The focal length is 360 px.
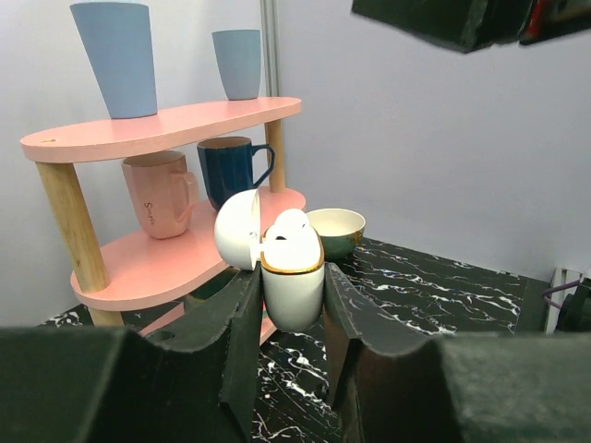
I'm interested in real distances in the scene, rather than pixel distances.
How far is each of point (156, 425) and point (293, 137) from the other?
102.2cm

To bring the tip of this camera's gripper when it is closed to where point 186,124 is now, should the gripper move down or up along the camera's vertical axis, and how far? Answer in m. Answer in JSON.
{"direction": "up", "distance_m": 0.130}

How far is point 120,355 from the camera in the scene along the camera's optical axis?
32 millimetres

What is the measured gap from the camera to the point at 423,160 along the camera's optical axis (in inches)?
32.71

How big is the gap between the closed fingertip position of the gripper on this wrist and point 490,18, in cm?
18.5

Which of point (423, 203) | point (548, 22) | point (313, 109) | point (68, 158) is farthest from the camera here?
point (313, 109)

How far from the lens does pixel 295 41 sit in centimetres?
90.8

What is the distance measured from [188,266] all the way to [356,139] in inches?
23.88

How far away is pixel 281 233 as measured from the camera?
136mm

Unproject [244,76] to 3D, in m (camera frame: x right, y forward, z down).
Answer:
(-0.086, 0.590, -0.245)

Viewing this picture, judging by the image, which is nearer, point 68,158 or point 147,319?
point 68,158

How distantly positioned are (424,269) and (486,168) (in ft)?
0.832

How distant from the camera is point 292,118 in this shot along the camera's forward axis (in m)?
1.000

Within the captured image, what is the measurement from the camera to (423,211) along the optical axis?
872mm

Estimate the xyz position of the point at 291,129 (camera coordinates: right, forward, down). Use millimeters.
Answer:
(-16, 1016, -269)

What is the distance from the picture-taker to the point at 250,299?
0.103m

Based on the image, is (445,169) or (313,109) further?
(313,109)

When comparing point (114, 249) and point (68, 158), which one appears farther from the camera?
point (114, 249)

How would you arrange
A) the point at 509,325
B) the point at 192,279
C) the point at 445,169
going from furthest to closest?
the point at 445,169 > the point at 509,325 > the point at 192,279

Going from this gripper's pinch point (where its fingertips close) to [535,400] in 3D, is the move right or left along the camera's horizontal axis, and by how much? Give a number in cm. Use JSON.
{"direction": "right", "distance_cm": 2.2}

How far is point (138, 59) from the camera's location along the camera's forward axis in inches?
17.35

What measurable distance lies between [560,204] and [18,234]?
39.27 inches

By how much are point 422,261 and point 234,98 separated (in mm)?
522

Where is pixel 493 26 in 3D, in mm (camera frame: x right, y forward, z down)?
(111, 201, -112)

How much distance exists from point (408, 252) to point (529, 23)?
0.697m

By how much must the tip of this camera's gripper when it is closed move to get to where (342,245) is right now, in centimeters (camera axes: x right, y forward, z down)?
(10.1, 63.8, 2.5)

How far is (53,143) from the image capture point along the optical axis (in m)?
0.329
